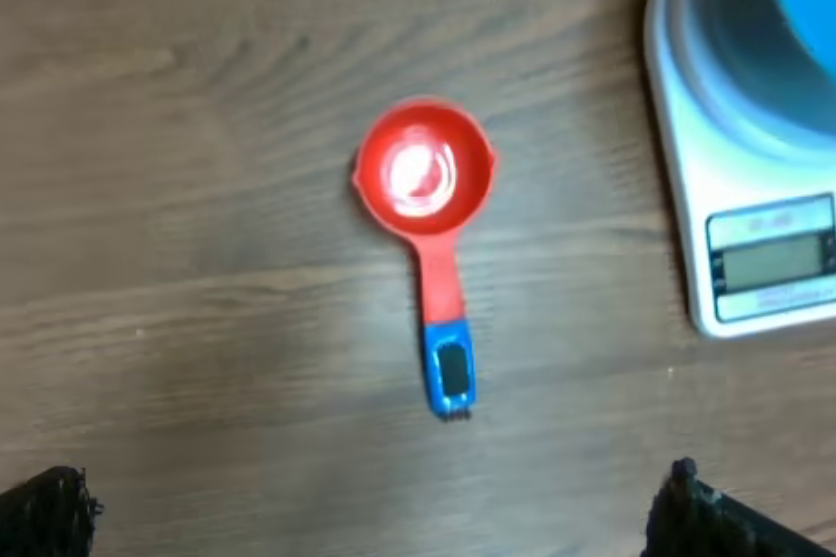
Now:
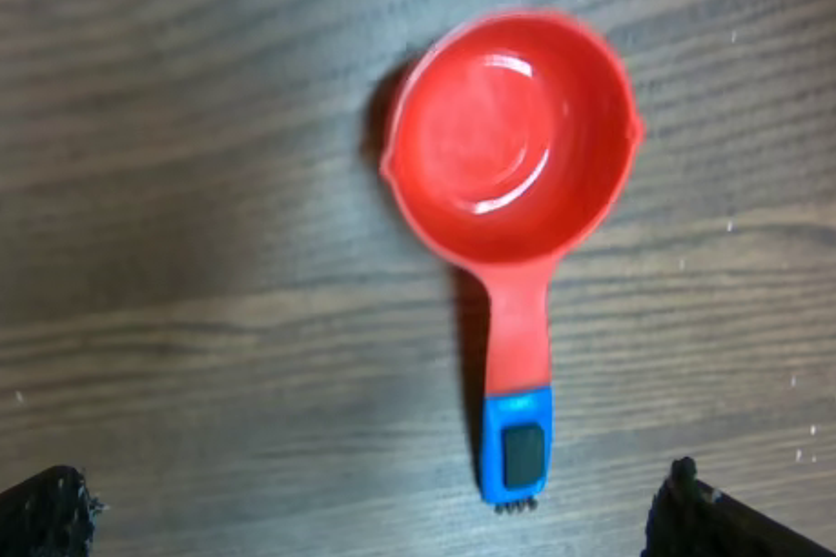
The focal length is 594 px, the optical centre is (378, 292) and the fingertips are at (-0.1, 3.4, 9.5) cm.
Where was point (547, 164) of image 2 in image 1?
[451, 185]
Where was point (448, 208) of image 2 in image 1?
[396, 210]
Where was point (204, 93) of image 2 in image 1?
[261, 154]
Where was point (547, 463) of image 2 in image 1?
[471, 377]
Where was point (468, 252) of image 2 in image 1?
[407, 229]
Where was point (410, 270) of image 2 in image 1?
[378, 254]
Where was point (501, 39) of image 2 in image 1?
[413, 113]
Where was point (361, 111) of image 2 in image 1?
[347, 163]
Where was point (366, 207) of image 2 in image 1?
[351, 217]
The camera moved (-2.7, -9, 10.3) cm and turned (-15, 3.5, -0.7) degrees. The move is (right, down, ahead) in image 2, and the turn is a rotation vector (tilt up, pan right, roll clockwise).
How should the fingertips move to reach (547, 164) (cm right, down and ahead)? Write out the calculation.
In image 1: (451, 185)
Lens distortion: small
With the camera's turn undone = (451, 185) rotated by (15, -3.5, 0.7) degrees = (421, 14)
Shift in y = 14 - 164 = -150 px
Pixels from centre = 14 - 292 = -278 px
Depth = (focal length * move down - pixels from centre * move ahead) / shift = (594 * (-9) - (-278) * 10.3) / (-150) = (-5346 - (-2863.4)) / (-150) = -2482.6 / (-150) = 16.6 cm
Right of the camera = (x - centre x) * depth / focal length = (547 - 378) * 16.6 / 594 = 4.7 cm
Down from the camera = (y - centre y) * depth / focal length = (164 - 292) * 16.6 / 594 = -3.6 cm
From the fingertips = (right, down, depth) - fingertips = (4.7, -3.6, 16.6) - (-0.1, 3.4, 9.5) = (4.8, -7.0, 7.1) cm
If I closed now, would that point be between the fingertips? no
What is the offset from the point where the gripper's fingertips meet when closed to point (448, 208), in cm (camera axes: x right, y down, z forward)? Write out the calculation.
In image 1: (396, 210)
Lens distortion: small
With the camera's turn undone = (396, 210) rotated by (15, -3.5, 0.7) degrees = (362, 42)
Shift in y = 42 - 208 = -166 px
Pixels from centre = 42 - 292 = -250 px
Depth = (focal length * move down - pixels from centre * move ahead) / shift = (594 * (-9) - (-250) * 10.3) / (-166) = (-5346 - (-2575)) / (-166) = -2771 / (-166) = 16.7 cm
Right of the camera = (x - centre x) * depth / focal length = (448 - 378) * 16.7 / 594 = 2.0 cm
Down from the camera = (y - centre y) * depth / focal length = (208 - 292) * 16.7 / 594 = -2.4 cm
From the fingertips = (right, down, depth) - fingertips = (2.0, -2.4, 16.7) - (-0.1, 3.4, 9.5) = (2.1, -5.8, 7.2) cm
If I closed now, would that point be between the fingertips? no
